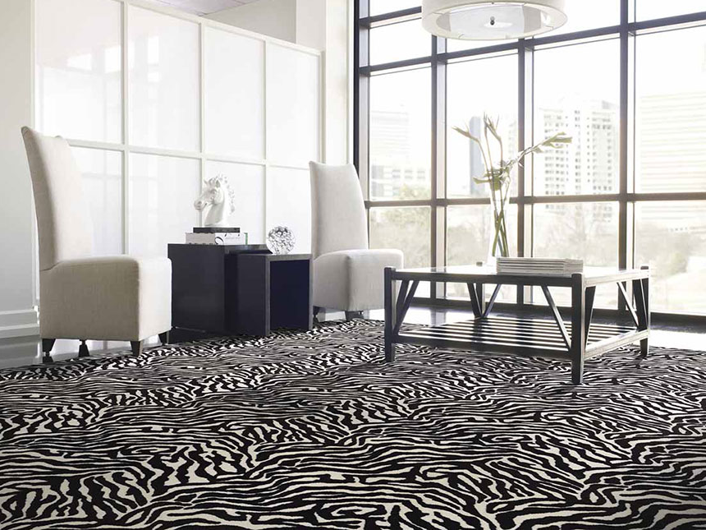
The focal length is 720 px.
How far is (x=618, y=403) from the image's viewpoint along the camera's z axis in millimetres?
2514

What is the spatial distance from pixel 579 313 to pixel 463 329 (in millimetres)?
908

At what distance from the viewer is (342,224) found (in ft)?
17.3

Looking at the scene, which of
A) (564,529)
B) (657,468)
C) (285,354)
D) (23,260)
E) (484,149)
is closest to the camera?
(564,529)

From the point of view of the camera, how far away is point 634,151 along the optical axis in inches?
213

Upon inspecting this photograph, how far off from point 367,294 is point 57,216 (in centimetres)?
205

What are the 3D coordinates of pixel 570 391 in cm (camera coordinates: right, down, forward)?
(83, 48, 273)

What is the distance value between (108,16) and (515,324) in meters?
3.36

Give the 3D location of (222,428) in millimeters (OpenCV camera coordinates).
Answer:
(-397, 498, 2185)

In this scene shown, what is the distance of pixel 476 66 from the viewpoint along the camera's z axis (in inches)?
246

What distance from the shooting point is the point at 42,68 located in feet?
14.8

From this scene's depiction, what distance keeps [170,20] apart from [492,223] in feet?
9.66

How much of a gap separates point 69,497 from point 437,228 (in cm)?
505

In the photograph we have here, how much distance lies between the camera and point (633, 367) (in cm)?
323

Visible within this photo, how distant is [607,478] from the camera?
5.72ft

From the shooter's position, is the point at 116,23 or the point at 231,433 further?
the point at 116,23

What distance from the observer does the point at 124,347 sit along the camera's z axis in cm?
387

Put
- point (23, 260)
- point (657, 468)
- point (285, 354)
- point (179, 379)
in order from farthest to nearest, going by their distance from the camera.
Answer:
point (23, 260) → point (285, 354) → point (179, 379) → point (657, 468)

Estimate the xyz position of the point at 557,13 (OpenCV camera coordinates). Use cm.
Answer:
(102, -125, 358)

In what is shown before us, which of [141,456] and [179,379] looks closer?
[141,456]

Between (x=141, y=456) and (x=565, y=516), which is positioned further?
(x=141, y=456)

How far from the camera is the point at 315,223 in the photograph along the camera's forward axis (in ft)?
16.8

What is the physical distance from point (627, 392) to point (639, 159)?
319cm
